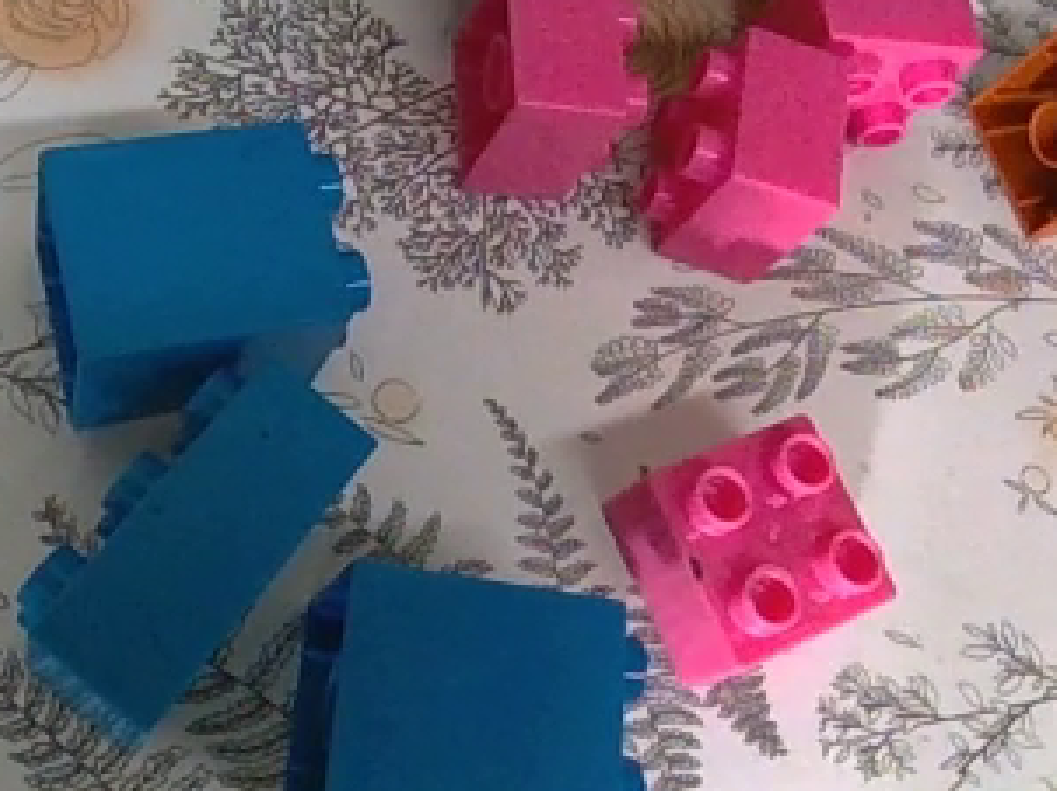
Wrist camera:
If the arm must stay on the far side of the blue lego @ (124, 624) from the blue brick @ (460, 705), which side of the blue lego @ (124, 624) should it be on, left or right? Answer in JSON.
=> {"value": "left"}
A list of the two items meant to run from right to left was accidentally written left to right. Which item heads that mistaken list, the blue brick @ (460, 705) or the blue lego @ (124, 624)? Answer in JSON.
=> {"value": "the blue lego"}
